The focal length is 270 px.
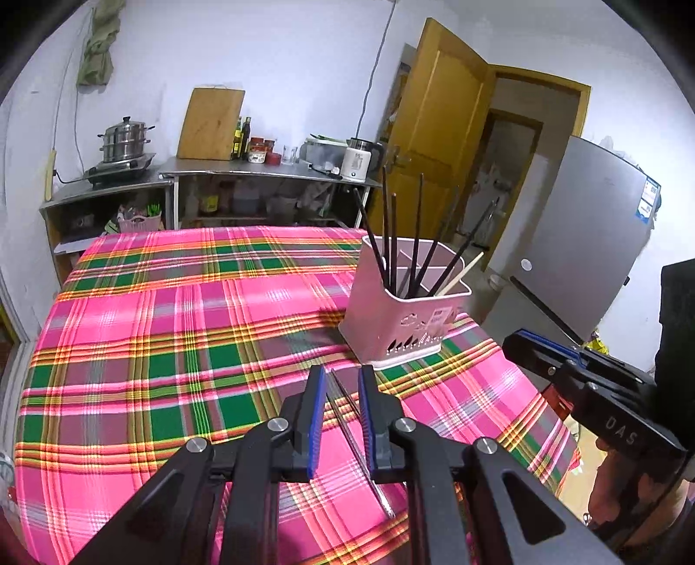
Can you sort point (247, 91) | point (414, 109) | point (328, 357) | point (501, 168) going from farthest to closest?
1. point (501, 168)
2. point (414, 109)
3. point (247, 91)
4. point (328, 357)

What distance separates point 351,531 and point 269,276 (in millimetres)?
390

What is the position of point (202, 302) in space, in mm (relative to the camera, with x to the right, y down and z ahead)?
(-208, -2, 351)

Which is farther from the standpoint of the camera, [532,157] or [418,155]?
[532,157]

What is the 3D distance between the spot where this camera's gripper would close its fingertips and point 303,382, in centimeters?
18.0

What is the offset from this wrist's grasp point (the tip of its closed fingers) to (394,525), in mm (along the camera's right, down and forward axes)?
(46, 169, 50)

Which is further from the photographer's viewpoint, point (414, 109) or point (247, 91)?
point (414, 109)

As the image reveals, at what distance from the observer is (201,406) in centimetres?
23.3

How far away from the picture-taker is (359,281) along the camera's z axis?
33.7 centimetres

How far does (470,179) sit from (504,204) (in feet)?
2.774

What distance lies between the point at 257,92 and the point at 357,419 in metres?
1.690

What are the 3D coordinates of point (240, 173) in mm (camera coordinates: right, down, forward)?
(-471, -590, 1039)

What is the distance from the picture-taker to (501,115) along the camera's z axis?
2243 mm

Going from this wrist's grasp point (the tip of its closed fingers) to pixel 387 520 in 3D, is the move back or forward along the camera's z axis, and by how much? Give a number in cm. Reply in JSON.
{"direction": "forward", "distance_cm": 5.3}

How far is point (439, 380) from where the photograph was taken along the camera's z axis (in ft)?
1.136

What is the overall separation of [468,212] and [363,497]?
3.893 metres

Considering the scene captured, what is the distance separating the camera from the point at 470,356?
40.3 cm

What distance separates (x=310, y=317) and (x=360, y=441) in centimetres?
19.5

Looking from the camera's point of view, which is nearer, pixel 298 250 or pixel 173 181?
pixel 298 250

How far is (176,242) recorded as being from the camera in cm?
47.1

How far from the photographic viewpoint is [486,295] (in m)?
2.376

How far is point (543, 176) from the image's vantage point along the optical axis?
2015 mm

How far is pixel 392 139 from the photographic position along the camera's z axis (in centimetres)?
135.3

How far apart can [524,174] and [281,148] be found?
2.562m

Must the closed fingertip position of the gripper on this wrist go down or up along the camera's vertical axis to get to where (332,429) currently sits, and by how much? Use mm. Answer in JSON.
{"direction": "down", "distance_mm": 95}

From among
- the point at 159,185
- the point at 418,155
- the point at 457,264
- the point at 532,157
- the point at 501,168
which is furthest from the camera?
the point at 501,168

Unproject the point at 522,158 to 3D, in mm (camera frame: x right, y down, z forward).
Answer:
(2241, -1829, 2436)
